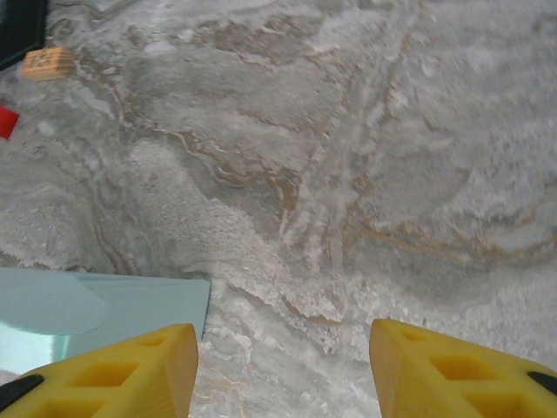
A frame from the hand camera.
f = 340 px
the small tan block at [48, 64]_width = 3.2 centimeters
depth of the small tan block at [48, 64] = 35.7 centimeters
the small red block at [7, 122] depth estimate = 37.9 centimeters
